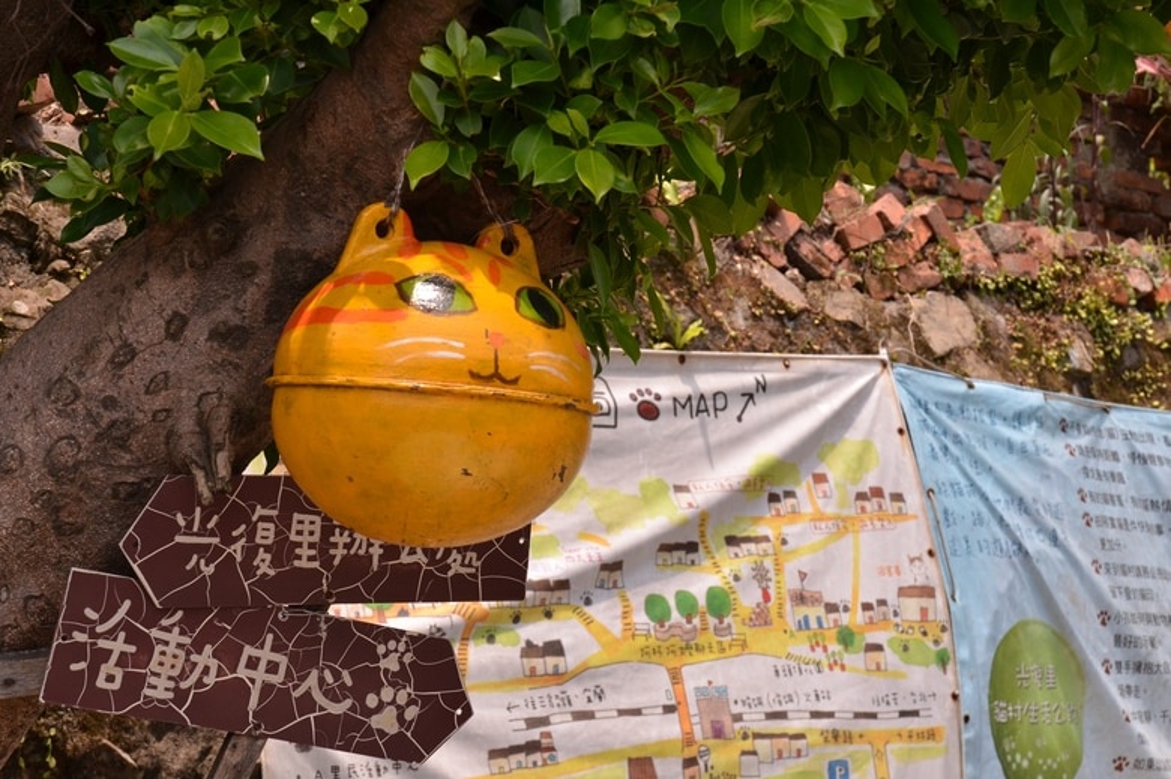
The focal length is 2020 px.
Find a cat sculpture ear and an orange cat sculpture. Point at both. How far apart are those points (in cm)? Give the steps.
Cat sculpture ear: at (379, 236), depth: about 195.0 cm
Orange cat sculpture: at (431, 387), depth: about 182.0 cm
Gap in the image plane: about 15.8 cm
Depth gap = 195.0 - 182.0 = 13.0 cm
Distance = sqrt(gap in the image plane^2 + depth gap^2) = sqrt(15.8^2 + 13.0^2) = 20.5 cm
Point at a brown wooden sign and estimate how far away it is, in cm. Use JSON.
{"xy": [254, 671], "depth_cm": 206.6}
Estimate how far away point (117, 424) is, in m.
1.974
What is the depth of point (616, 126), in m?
1.865
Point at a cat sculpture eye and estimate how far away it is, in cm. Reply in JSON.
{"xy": [436, 294], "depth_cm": 185.0}
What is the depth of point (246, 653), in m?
2.066
